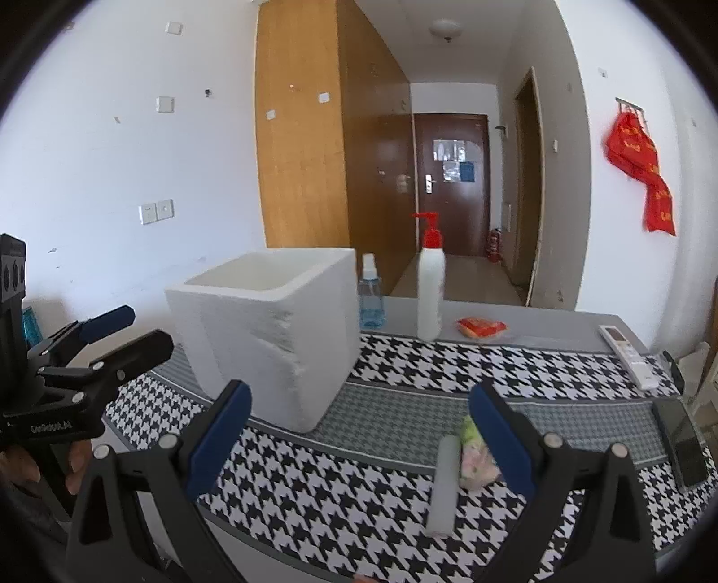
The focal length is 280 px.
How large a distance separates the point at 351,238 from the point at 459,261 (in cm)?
232.8

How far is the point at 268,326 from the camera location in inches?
8.54

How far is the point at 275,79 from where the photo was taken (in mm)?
1182

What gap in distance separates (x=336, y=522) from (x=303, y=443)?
0.10 meters

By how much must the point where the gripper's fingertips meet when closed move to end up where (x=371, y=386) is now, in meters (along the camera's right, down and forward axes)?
(0.015, 0.068, 0.214)

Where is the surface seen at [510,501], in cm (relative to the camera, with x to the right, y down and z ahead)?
(13.5, 17.5, 17.1)

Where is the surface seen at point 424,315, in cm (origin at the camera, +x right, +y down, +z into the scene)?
(9.9, 1.6, 41.2)

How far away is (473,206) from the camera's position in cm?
335.6

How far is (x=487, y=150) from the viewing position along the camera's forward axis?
2.95 meters

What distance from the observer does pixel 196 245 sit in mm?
1168

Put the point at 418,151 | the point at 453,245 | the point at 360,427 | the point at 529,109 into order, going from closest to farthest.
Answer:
1. the point at 360,427
2. the point at 529,109
3. the point at 418,151
4. the point at 453,245

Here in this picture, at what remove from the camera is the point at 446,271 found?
3.07m

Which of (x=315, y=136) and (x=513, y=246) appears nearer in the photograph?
(x=315, y=136)

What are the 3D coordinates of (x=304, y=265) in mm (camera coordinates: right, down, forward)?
(-75, -53, 364)

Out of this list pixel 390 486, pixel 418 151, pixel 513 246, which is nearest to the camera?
pixel 390 486

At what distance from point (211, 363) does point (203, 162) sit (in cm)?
129.3

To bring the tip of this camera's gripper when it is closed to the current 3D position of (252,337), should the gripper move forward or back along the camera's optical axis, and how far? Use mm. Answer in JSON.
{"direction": "forward", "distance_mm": 99}

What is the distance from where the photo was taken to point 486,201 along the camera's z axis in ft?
10.70

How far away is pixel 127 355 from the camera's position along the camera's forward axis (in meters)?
0.10

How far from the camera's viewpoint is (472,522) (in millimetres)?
161

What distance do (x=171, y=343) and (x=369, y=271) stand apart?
13.91 inches

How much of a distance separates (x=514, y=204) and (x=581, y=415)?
2.92 meters

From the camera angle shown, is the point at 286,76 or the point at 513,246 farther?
the point at 513,246

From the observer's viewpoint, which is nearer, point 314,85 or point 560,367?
point 560,367

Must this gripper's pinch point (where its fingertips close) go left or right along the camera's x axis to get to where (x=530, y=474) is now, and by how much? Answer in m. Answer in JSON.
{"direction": "right", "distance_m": 0.047}

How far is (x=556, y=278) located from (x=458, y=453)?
1648 mm

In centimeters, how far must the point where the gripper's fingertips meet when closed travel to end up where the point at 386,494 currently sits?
15.2
